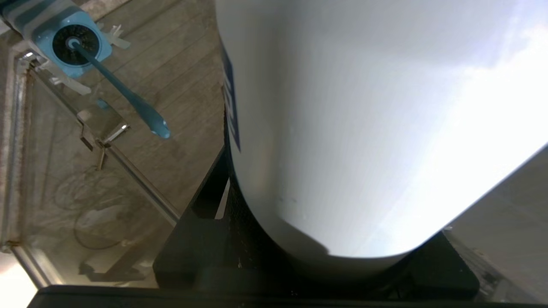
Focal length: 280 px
1. Guess how far the spot at pixel column 133, row 212 is from the lens.
A) 178 centimetres
B) 43 centimetres
C) 111 centimetres
D) 69 centimetres
D
2. Guess how far the spot at pixel column 138, row 84 is from the lens.
A) 162 centimetres
B) 56 centimetres
C) 114 centimetres
D) 80 centimetres
B
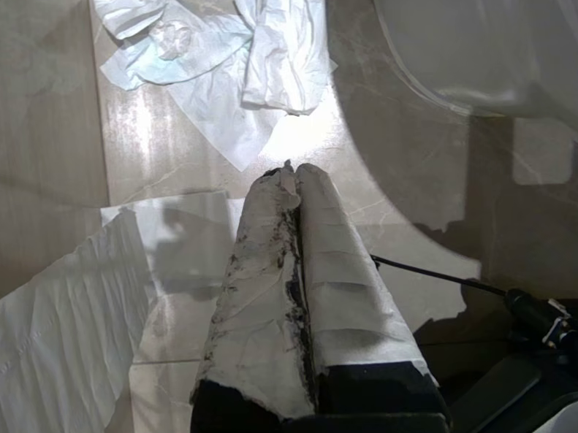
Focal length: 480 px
3. Guess how far the spot at pixel column 549, row 408 is from the lens.
A) 80 centimetres
B) 38 centimetres
C) 167 centimetres
D) 349 centimetres
B
4. Guess how far the spot at pixel column 489, row 317 is from the lens.
A) 139 centimetres
B) 14 centimetres
C) 65 centimetres
D) 30 centimetres
C
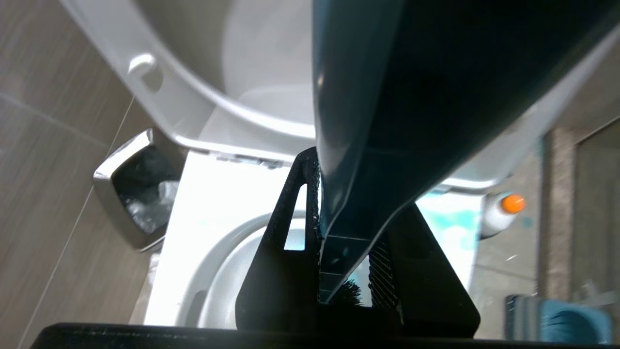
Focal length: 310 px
5. Guess how far the spot at pixel column 226, row 300 is from the lens.
A) 47 centimetres
B) 29 centimetres
A
6. Guess how far the spot at pixel column 576, row 277 is from the lens.
A) 65 centimetres
B) 38 centimetres
A
